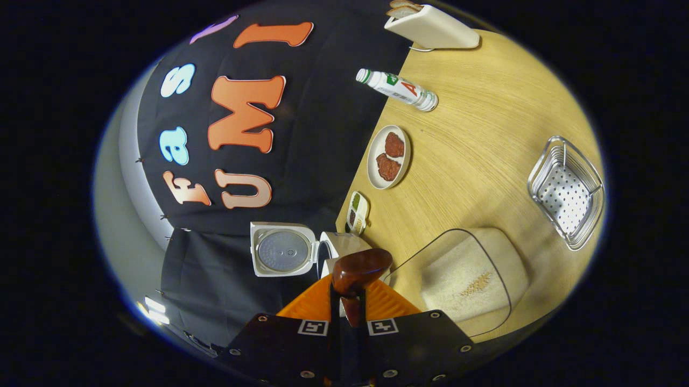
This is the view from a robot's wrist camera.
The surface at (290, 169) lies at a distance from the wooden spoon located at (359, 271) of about 763 millimetres.
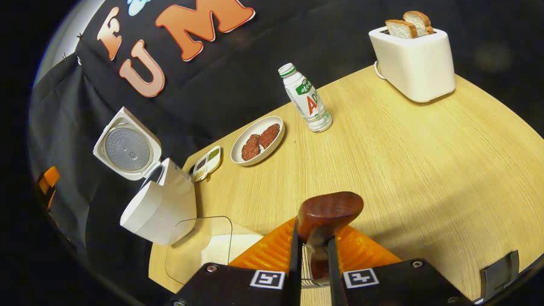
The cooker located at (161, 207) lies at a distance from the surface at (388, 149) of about 534 millimetres.
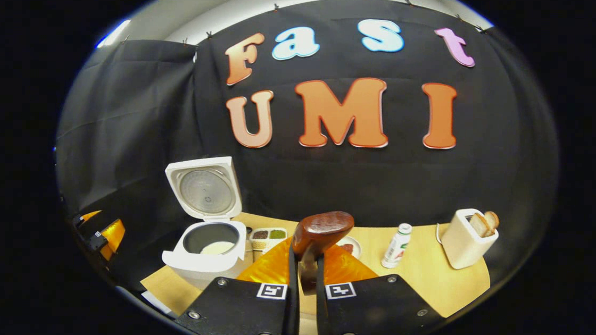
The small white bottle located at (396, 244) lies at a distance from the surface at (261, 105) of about 824 millimetres.
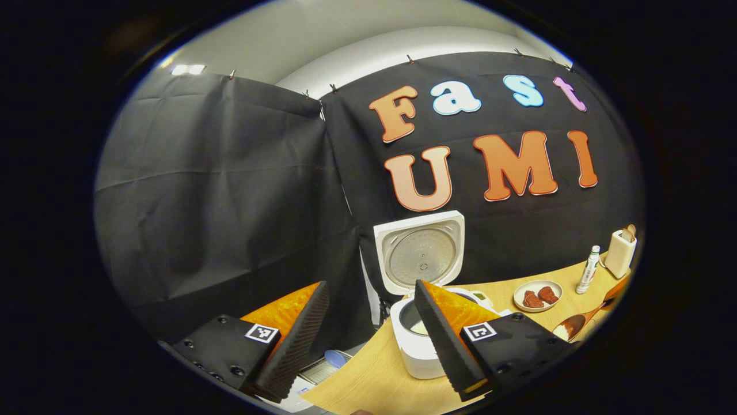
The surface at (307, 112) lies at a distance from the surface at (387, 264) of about 1069 millimetres.
